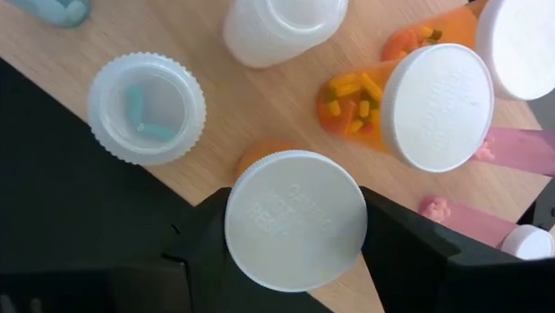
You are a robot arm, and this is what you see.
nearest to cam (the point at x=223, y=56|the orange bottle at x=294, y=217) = The orange bottle at x=294, y=217
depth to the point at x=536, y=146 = 15.1 centimeters
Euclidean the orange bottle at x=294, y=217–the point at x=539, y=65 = 11.2 centimeters
